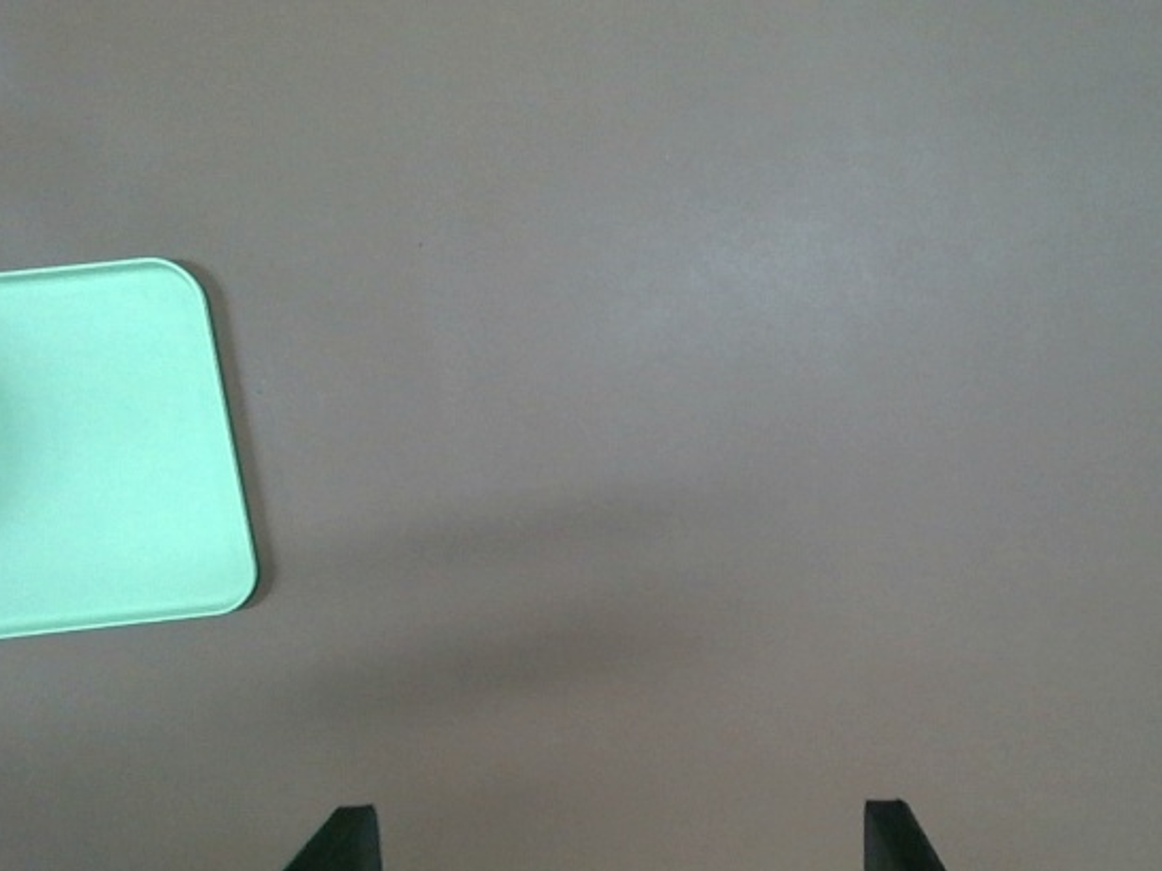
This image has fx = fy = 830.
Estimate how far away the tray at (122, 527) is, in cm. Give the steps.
Actual size ≈ 26.9 cm
Edges: (91, 264), (126, 622)
Size in the image = √((126 - 91)² + (622 - 264)²) = 360 px
Depth = focal length · actual size / size in the image = 830 · 26.9 / 360 = 62.0 cm
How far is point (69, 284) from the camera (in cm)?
59.0
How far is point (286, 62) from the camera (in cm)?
56.9
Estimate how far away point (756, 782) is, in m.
0.675
